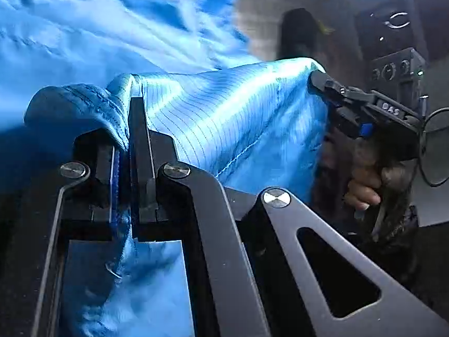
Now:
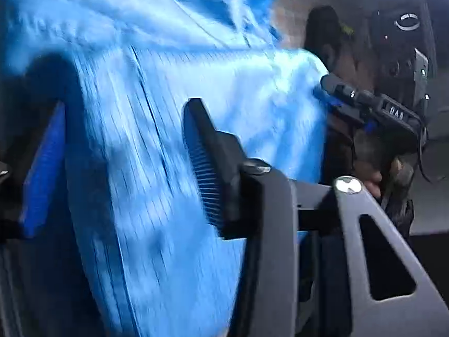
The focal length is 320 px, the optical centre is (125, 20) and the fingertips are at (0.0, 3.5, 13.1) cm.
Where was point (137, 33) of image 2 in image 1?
[85, 35]
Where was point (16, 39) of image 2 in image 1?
out of view
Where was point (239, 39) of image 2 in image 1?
[195, 43]
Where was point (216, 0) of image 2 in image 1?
[165, 6]
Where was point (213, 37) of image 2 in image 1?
[166, 41]
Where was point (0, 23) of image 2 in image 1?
out of view
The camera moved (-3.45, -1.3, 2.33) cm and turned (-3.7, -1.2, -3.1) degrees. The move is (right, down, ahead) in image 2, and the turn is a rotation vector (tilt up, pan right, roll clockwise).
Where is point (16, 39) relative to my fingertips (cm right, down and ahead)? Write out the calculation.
Match in image 1: out of view, so can't triangulate
Estimated depth: about 14.5 cm
Right of the camera: about -5.2 cm
Down from the camera: about 0.9 cm
From the fingertips = (right, down, depth) - fingertips = (-5.2, 0.9, 14.5) - (0.0, 3.5, 13.1) = (-5.2, -2.6, 1.4) cm
If I closed now, would that point be between the fingertips? no
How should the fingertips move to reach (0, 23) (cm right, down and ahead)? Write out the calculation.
Match in image 1: out of view, so can't triangulate
Estimated depth: about 14.7 cm
Right of the camera: about -6.1 cm
Down from the camera: about 0.2 cm
From the fingertips = (right, down, depth) - fingertips = (-6.1, 0.2, 14.7) - (0.0, 3.5, 13.1) = (-6.1, -3.3, 1.6) cm
If I closed now, would that point be between the fingertips? no
